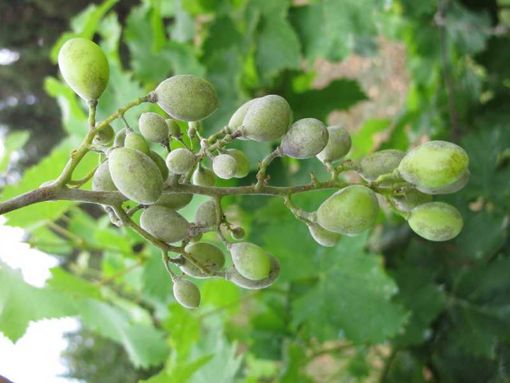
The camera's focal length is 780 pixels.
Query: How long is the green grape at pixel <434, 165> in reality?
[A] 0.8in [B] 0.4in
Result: [A]
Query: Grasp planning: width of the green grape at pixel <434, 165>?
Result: 0.5in.
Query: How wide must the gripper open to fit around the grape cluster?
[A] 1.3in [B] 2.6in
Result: [B]
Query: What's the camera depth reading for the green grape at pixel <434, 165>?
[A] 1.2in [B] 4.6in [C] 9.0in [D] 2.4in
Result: [C]
